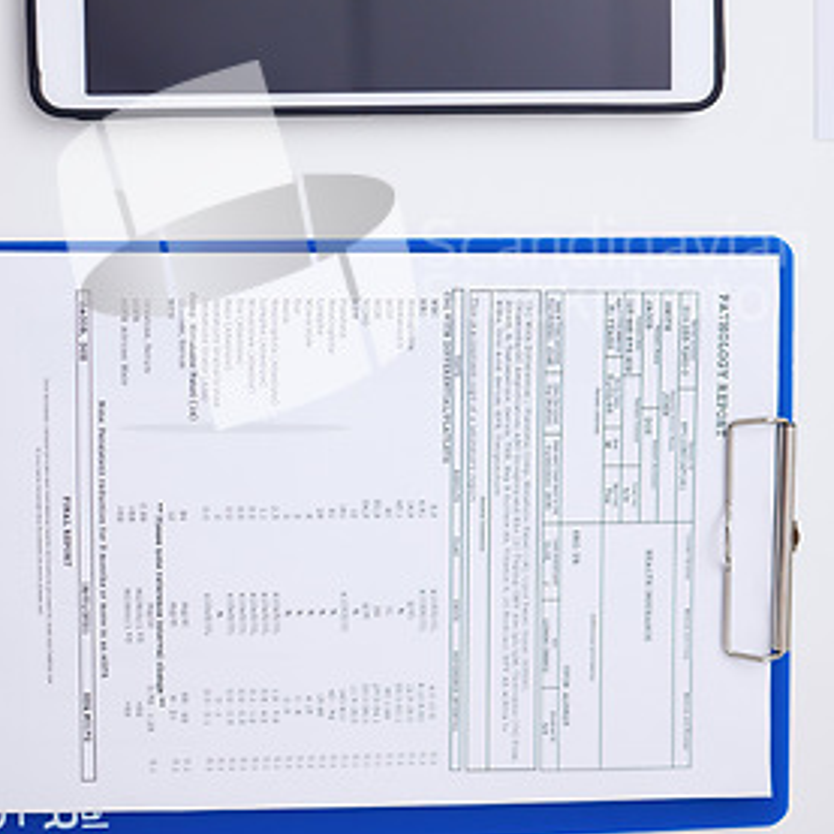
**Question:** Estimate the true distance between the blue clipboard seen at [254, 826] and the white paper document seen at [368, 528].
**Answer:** 0.122 m

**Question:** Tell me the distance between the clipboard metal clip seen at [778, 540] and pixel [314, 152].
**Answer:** 0.231 m

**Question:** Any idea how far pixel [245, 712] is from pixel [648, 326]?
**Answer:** 0.211 m

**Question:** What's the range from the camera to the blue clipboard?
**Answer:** 0.511 m

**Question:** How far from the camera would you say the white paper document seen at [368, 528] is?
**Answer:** 0.507 m

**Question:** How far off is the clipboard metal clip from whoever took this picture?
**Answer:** 0.513 m

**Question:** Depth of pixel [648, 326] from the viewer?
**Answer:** 0.510 m

